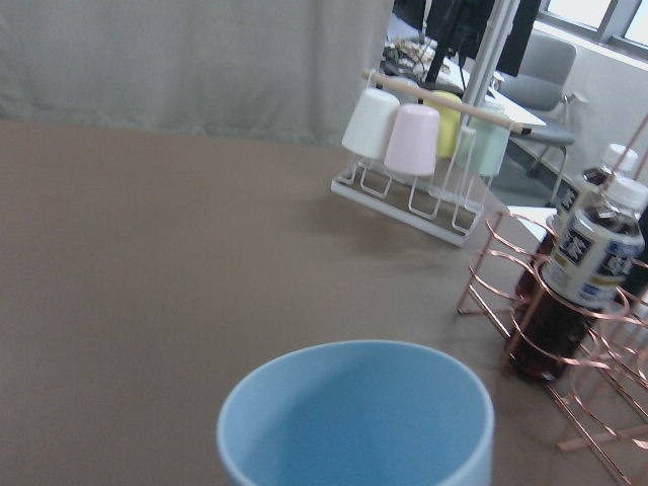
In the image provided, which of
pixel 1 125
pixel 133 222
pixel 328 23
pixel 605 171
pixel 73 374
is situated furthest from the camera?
pixel 328 23

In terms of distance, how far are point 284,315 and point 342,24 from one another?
107.1 centimetres

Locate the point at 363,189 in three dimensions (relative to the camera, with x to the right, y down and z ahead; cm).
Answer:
(6.5, -9.2, 77.4)

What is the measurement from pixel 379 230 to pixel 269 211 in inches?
6.34

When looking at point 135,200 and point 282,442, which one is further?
point 135,200

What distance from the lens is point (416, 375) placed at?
170 mm

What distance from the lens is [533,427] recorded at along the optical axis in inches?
17.39

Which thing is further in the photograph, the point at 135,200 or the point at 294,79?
the point at 294,79

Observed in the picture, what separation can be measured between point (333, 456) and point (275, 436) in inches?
0.96

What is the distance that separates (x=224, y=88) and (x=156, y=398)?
3.712 feet

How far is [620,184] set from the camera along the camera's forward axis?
1.352 feet

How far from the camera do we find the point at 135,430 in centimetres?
36.8

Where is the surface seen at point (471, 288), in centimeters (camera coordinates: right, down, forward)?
(18.7, 5.4, 60.1)

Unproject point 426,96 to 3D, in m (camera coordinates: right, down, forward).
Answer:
(0.149, -0.218, 0.687)

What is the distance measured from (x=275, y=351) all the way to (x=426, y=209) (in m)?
0.404

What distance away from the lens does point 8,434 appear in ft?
1.139

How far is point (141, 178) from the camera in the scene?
0.683m

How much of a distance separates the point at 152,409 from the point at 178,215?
30.2cm

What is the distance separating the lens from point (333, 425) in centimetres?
17.3

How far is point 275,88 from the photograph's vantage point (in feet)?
4.541

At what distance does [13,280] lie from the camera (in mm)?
474

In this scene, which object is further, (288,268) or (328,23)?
(328,23)

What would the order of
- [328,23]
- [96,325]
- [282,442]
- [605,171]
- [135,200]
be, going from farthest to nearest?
[328,23] → [135,200] → [605,171] → [96,325] → [282,442]
